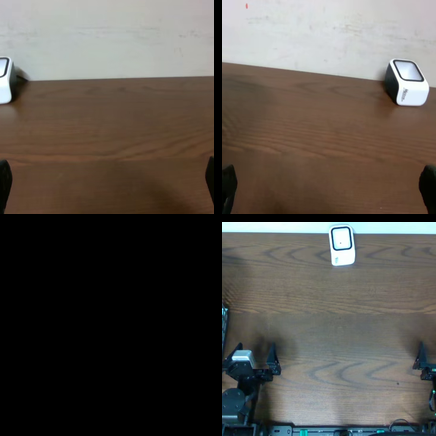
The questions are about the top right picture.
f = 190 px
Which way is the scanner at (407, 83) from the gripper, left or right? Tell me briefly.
For the scanner at (407, 83), it's right.
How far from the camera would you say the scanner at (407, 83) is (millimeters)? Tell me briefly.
The camera is 476 mm from the scanner at (407, 83).
